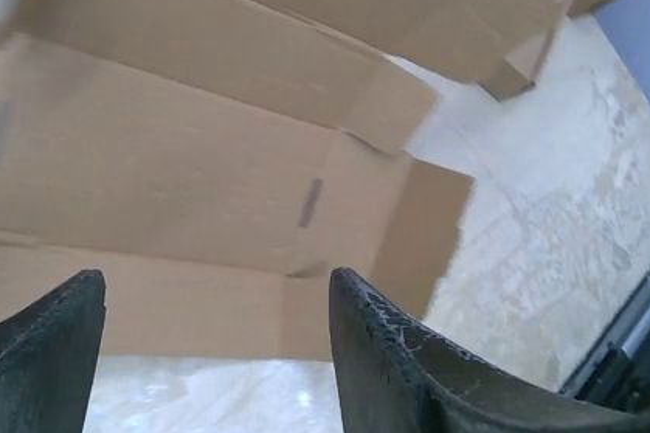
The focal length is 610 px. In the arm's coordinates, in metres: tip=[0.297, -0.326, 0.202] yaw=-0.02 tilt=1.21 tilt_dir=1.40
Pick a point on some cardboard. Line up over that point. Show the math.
Cardboard: pixel (177, 137)
Spot straight below the gripper: (91, 342)
Error right in the picture: about 0.023 m
Error up in the picture: about 0.093 m
Picture right, in the arm's axes = (cos(yaw), sin(yaw)) = (cos(-0.02), sin(-0.02)) = (1.000, -0.020)
Picture up, in the arm's axes = (-sin(yaw), cos(yaw)) = (0.020, 1.000)
Move = error right * picture right + error up * picture up = 0.023 * (1.000, -0.020) + 0.093 * (0.020, 1.000) = (0.025, 0.093) m
Goal = tip + move = (0.297, -0.326) + (0.025, 0.093) = (0.322, -0.233) m
Distance to move = sqrt(0.025^2 + 0.093^2) = 0.096 m
Lined up before moving (within 0.02 m)? 0.096 >= 0.02, so no
